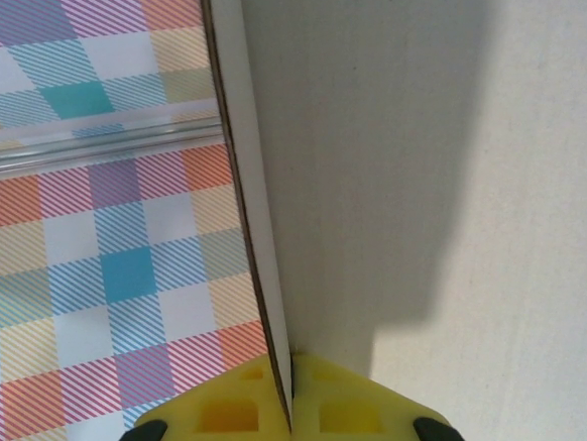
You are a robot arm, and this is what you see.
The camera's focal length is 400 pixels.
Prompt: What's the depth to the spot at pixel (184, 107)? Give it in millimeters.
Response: 706 millimeters

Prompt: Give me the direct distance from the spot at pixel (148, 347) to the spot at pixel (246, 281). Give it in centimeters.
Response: 20.1 centimeters

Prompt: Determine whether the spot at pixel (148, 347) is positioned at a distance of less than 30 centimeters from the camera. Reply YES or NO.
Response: NO

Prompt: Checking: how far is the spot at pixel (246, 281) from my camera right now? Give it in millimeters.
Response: 718 millimeters

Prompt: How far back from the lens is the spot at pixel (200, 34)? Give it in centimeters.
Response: 54.9 centimeters

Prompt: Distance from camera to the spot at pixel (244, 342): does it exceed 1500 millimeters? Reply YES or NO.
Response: NO

